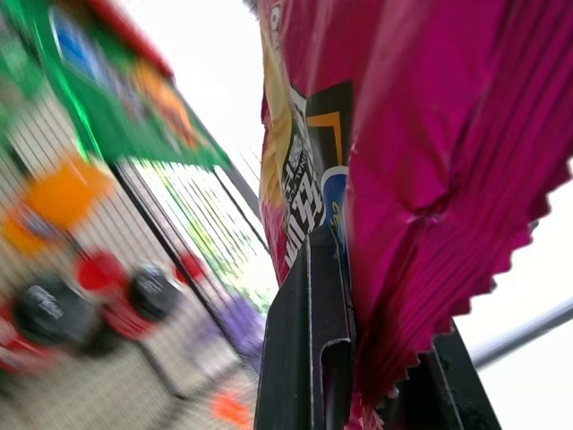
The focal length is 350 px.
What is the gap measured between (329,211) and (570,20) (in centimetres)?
5.5

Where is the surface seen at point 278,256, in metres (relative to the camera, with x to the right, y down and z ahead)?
(-0.001, 0.017, 0.143)

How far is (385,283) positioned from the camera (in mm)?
60

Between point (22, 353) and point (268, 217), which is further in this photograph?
point (22, 353)

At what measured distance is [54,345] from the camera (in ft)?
0.849

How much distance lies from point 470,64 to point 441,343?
45 mm

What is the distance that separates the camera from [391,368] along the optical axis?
0.202 ft

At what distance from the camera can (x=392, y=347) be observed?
0.061m

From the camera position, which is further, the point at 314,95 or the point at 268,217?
the point at 268,217

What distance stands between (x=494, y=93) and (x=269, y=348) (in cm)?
5.4

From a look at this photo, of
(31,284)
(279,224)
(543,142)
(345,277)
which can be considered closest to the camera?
(543,142)

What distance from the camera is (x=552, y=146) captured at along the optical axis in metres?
0.047

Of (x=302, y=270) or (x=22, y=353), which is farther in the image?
(x=22, y=353)

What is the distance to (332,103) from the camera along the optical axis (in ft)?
0.242

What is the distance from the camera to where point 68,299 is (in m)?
0.251

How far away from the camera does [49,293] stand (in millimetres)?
240

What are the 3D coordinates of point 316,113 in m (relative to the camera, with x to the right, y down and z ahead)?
(0.008, -0.023, 0.081)

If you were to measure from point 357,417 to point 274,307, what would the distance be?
0.092 feet

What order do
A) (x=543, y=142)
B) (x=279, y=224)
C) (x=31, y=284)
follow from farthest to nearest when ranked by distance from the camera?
1. (x=31, y=284)
2. (x=279, y=224)
3. (x=543, y=142)

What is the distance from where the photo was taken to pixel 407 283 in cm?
5.8

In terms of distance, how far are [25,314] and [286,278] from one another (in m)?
0.242

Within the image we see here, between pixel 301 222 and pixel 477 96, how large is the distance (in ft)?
0.244

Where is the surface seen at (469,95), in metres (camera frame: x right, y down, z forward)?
(0.028, -0.017, 0.051)
